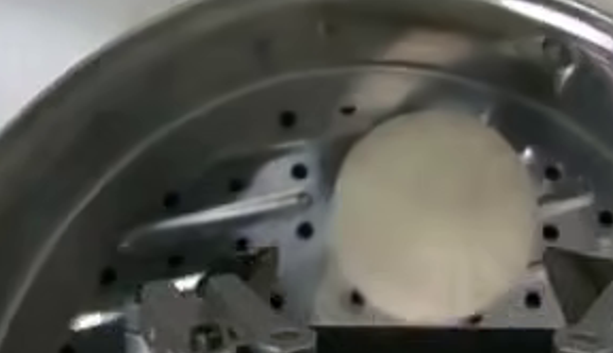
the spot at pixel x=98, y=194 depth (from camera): 267 millimetres
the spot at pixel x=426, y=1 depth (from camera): 229 millimetres
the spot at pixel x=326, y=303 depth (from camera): 270 millimetres
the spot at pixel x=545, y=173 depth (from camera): 279 millimetres
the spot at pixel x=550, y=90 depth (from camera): 265 millimetres
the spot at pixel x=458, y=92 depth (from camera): 284 millimetres
